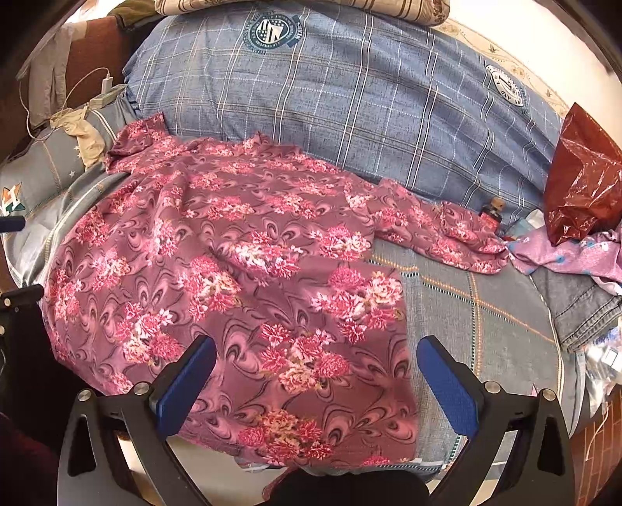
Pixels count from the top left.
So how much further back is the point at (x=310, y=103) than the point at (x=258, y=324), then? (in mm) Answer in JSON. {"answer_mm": 230}
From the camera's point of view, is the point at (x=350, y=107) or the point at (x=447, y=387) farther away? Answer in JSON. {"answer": "point at (x=350, y=107)"}
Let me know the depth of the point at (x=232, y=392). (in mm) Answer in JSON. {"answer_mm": 165}
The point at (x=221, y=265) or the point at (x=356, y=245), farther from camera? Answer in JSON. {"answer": "point at (x=356, y=245)"}
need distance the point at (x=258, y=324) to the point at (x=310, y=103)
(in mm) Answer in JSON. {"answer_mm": 454}
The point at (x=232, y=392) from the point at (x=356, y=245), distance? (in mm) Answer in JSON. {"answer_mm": 207}
